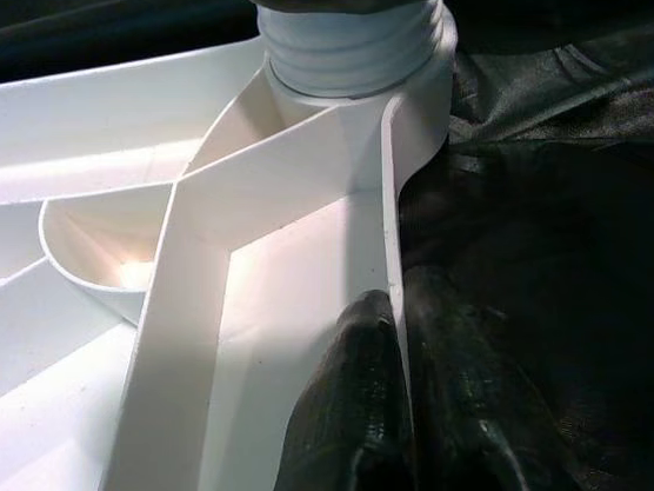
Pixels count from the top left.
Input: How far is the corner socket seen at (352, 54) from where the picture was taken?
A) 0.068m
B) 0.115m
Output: B)
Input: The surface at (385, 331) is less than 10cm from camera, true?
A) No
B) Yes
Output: B)
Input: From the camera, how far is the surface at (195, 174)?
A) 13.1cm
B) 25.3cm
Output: A)
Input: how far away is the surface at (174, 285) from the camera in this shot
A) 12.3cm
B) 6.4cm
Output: A)
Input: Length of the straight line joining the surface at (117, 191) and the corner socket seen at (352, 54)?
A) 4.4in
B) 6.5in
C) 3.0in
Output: C)
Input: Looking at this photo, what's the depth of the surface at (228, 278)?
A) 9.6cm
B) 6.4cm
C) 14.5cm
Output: C)
